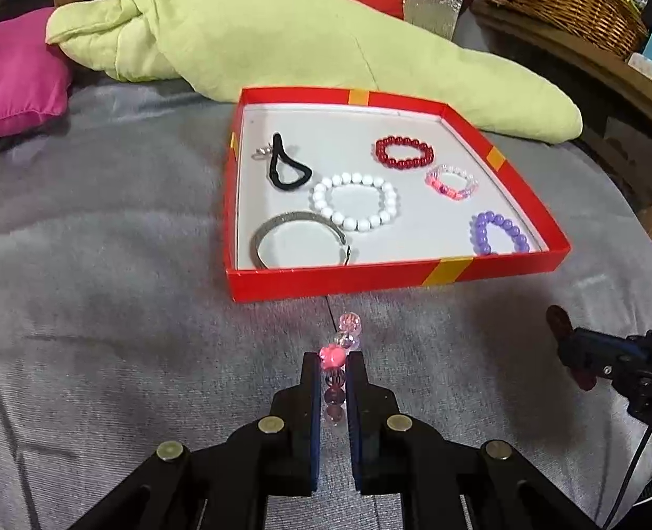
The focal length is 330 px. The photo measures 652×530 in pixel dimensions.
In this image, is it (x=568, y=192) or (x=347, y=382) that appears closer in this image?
(x=347, y=382)

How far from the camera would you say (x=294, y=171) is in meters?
0.27

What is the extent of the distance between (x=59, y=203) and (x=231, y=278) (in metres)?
0.22

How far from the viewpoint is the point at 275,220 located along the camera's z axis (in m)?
0.23

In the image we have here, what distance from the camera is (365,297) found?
0.20 metres

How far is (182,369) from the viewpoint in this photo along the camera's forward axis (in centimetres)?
15.3

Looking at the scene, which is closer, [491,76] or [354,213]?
[354,213]

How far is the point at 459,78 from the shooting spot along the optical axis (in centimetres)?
37.6

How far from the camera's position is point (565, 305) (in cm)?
21.2

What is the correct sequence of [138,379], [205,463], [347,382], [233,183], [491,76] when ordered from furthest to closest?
[491,76], [233,183], [138,379], [347,382], [205,463]

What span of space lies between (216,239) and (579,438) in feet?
0.95

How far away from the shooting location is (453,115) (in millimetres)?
365

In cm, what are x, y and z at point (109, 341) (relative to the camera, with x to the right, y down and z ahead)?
(-12.6, 4.3, 15.4)

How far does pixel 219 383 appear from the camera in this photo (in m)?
0.15

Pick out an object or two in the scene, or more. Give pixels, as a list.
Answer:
- pink bead bracelet [335,357]

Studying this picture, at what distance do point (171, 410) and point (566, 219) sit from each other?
42.0 cm

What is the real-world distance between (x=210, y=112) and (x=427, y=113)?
27.8 centimetres

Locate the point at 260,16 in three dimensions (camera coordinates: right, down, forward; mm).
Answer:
(-77, -297, 297)
